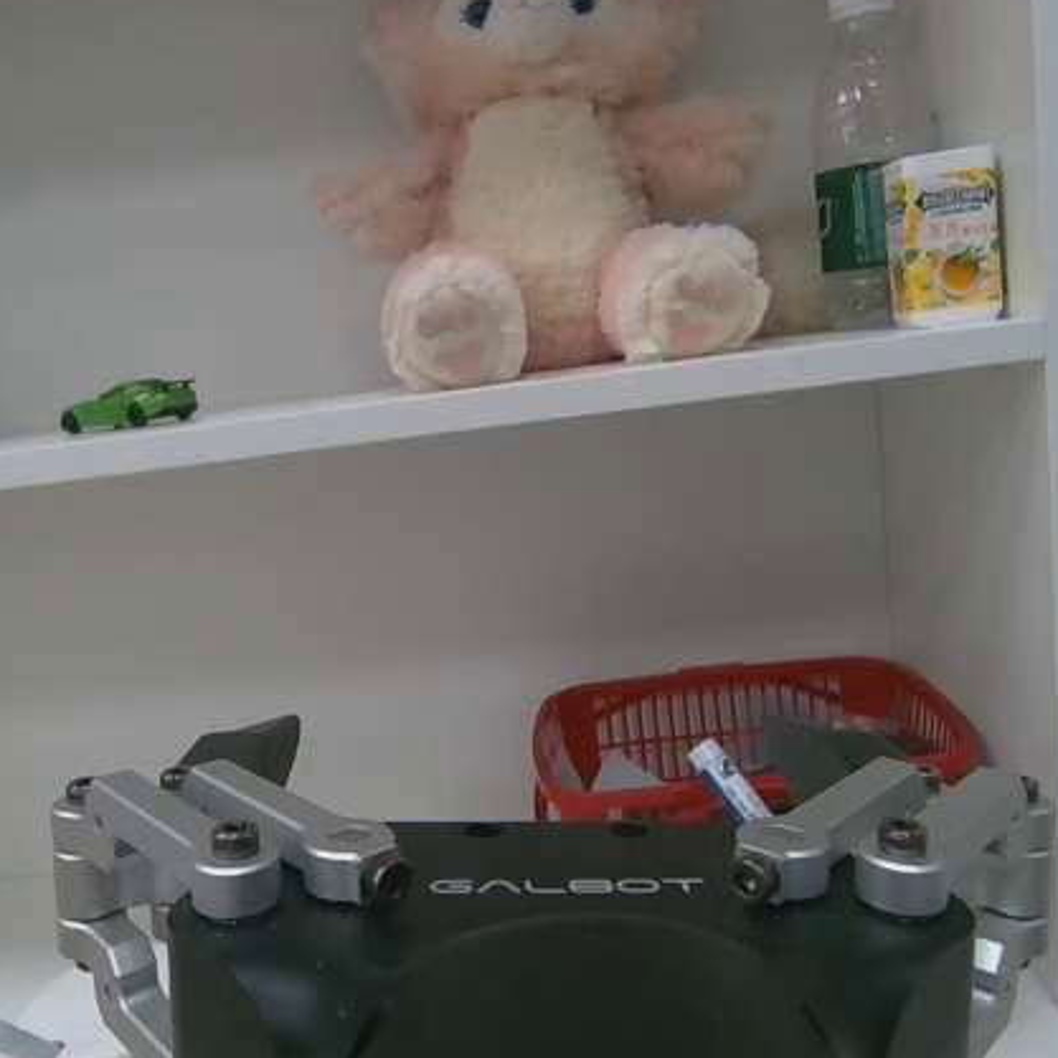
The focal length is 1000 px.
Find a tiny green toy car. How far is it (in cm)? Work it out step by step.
Position in the image: (143, 402)
Edges: (65, 414), (196, 395)
Size in the image = √((196 - 65)² + (414 - 395)²) = 132 px
True size ≈ 7.4 cm
Distance = focal length · true size / size in the image = 1000 · 7.4 / 132 = 56.1 cm
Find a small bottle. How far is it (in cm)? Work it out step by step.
Position in the image: (871, 110)
Edges: (815, 152), (909, 152)
Size in the image = 909 - 815 = 94 px
True size ≈ 4.7 cm
Distance = focal length · true size / size in the image = 1000 · 4.7 / 94 = 50.0 cm
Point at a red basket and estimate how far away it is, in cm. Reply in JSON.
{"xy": [650, 719], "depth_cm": 71.5}
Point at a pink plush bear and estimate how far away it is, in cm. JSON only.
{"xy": [526, 46], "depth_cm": 53.3}
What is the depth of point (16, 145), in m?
0.684
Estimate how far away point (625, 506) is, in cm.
69.8
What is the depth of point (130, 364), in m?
0.705
